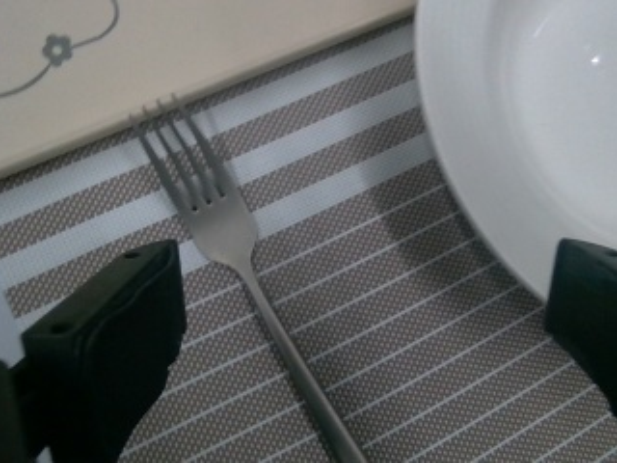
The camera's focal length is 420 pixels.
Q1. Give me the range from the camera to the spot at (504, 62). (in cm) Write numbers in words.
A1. sixteen centimetres

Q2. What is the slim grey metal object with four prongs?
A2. It is a fork.

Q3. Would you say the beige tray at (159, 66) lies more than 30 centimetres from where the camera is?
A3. no

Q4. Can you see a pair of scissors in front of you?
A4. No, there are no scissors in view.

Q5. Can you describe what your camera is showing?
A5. A grey metal fork lies on a brown and white striped surface between your dark gripper fingers, with part of a white plate on the right and a beige object with a grey flower design at the upper left.

